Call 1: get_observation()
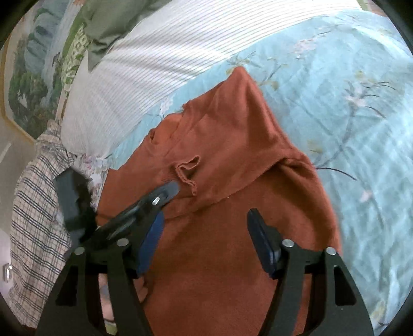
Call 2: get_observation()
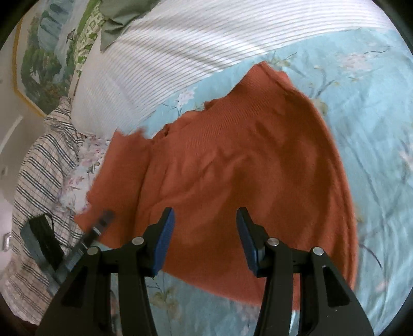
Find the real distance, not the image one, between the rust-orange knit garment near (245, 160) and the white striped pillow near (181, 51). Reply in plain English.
Just about 12.8 inches.

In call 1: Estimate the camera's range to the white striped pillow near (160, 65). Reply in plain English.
Roughly 14.7 inches from the viewpoint.

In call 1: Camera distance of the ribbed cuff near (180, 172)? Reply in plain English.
9.0 inches from the camera.

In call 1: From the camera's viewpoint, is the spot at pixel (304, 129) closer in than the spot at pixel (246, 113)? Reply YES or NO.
YES.

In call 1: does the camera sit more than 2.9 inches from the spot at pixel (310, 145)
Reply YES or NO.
YES.

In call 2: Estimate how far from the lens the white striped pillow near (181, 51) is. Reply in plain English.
Its depth is about 12.3 inches.

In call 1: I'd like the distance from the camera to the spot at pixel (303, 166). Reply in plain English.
Maybe 4.7 inches.

